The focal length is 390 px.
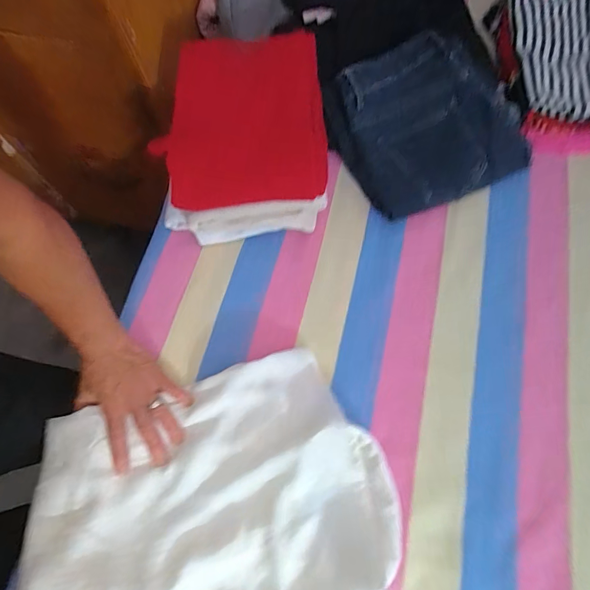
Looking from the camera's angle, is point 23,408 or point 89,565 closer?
point 89,565

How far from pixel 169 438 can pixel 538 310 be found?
19.38 inches

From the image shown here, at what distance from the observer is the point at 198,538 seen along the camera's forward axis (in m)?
0.407

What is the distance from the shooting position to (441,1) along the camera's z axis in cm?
65.2

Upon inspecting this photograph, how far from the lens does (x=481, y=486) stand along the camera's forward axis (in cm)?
43.6

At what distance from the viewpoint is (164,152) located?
1.647 ft

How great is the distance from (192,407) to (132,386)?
0.074 m

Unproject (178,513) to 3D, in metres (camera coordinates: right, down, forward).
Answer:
(-0.126, 0.236, 0.420)

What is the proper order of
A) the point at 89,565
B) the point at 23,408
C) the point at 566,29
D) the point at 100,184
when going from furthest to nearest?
the point at 100,184
the point at 566,29
the point at 23,408
the point at 89,565

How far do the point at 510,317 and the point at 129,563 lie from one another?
0.523 m

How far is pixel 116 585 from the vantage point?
1.258 ft

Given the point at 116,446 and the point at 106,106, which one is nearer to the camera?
the point at 116,446

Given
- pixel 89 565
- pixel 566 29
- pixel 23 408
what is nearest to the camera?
pixel 89 565

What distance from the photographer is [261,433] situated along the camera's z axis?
43.6 centimetres

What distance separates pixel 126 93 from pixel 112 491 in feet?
1.893

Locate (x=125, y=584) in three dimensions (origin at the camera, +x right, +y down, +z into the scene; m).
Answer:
(-0.167, 0.286, 0.384)

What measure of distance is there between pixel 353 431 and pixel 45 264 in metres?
0.338

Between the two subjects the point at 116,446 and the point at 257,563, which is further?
the point at 116,446

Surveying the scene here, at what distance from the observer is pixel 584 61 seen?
0.579m

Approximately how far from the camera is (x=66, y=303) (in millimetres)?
366

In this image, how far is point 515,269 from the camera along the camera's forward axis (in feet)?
1.709

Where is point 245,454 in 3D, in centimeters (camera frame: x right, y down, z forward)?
(-5.5, 17.7, 43.2)

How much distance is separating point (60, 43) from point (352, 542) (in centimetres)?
74.3
